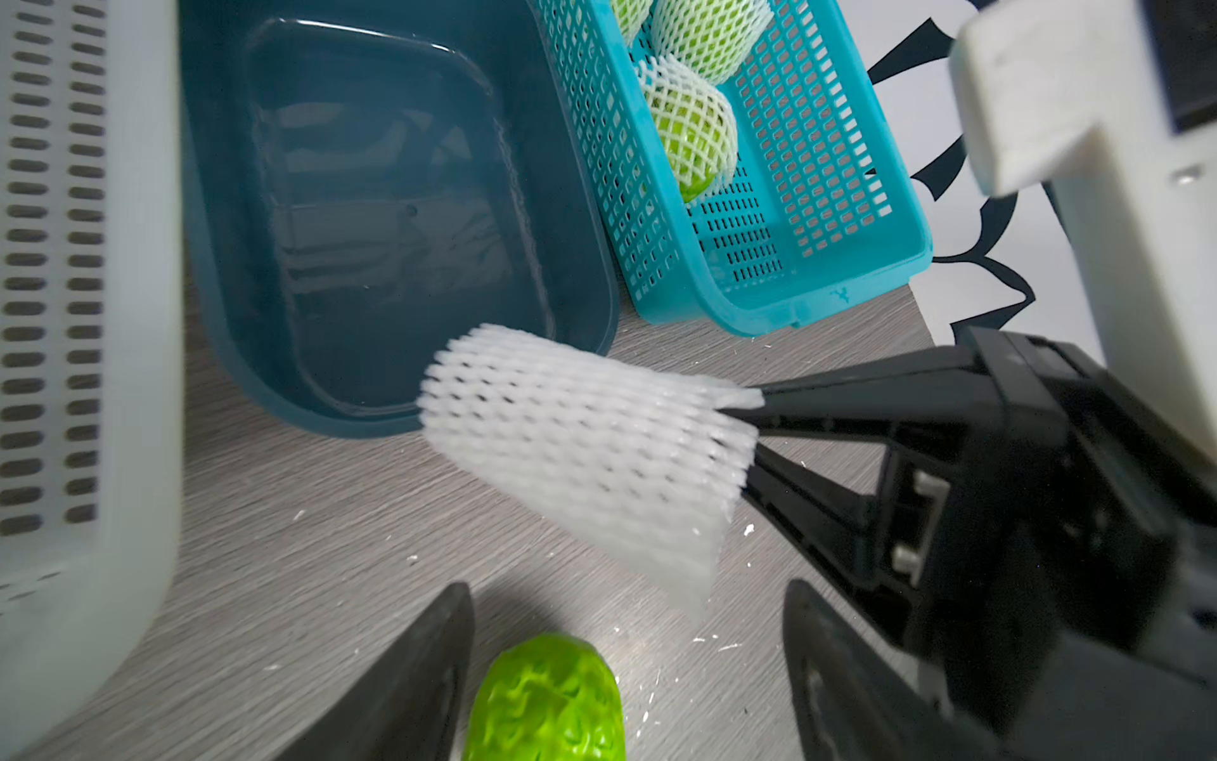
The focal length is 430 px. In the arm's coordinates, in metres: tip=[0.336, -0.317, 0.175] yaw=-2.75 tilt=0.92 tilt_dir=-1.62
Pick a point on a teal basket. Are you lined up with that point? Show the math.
Teal basket: pixel (809, 239)
Going straight down, the gripper lands at: (476, 559)
Error right in the picture ≈ 0.270 m
Error up in the picture ≈ 0.250 m
Picture right, in the arm's axes = (cos(yaw), sin(yaw)) = (cos(-2.75), sin(-2.75)) = (-0.924, -0.382)
Picture up, in the arm's axes = (-sin(yaw), cos(yaw)) = (0.382, -0.924)
Move = error right × picture right + error up × picture up = 0.270 × (-0.924, -0.382) + 0.250 × (0.382, -0.924) = (-0.154, -0.334) m
Goal = tip + move = (0.336, -0.317) + (-0.154, -0.334) = (0.182, -0.651) m
Length of the move = √((-0.154)² + (-0.334)²) = 0.368 m
Lined up (within 0.02 m)? 0.368 ≥ 0.02, so no
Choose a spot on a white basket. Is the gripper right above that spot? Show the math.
White basket: pixel (116, 366)
Going straight down, the gripper lands at: (476, 559)
Error right in the picture ≈ -0.110 m
Error up in the picture ≈ 0.051 m
Picture right, in the arm's axes = (cos(yaw), sin(yaw)) = (cos(-2.75), sin(-2.75)) = (-0.924, -0.382)
Picture up, in the arm's axes = (-sin(yaw), cos(yaw)) = (0.382, -0.924)
Move = error right × picture right + error up × picture up = -0.110 × (-0.924, -0.382) + 0.051 × (0.382, -0.924) = (0.121, -0.005) m
Goal = tip + move = (0.336, -0.317) + (0.121, -0.005) = (0.457, -0.322) m
Length of the move = √(0.121² + (-0.005)²) = 0.121 m
Lined up (within 0.02 m)? 0.121 ≥ 0.02, so no
